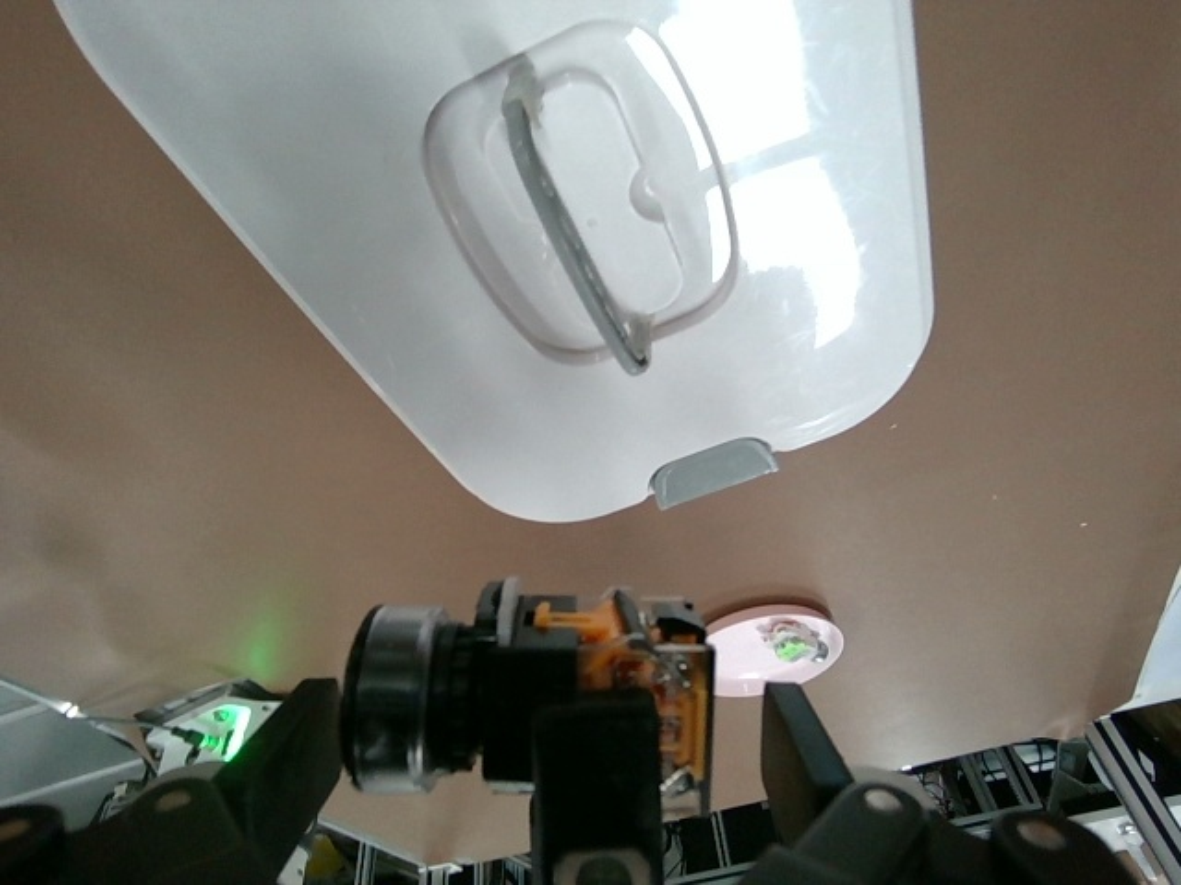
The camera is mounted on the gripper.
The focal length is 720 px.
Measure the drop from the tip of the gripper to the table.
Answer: About 0.319 metres.
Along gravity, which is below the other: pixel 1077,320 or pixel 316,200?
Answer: Pixel 1077,320.
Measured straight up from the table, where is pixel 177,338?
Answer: About 0.000 metres.
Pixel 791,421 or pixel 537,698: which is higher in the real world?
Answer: Pixel 537,698.
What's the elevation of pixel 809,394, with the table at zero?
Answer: About 0.150 metres.
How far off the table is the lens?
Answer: About 0.389 metres.
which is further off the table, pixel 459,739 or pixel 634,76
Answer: Pixel 459,739.
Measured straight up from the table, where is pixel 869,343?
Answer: About 0.150 metres.
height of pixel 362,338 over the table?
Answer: About 0.145 metres.
